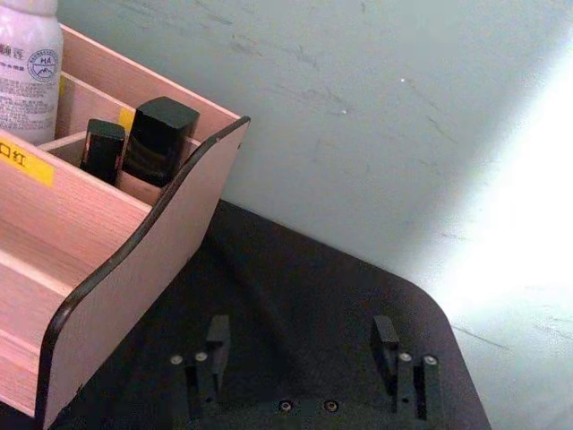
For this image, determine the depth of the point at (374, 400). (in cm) Its depth is about 28.9 cm.
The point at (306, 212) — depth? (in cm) Somewhere near 42.5 cm.
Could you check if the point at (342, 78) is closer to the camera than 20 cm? No
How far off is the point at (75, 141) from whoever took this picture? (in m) Depth: 0.223 m.
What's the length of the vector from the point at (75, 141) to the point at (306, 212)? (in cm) Estimated: 26.1 cm.
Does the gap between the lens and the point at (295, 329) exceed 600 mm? No
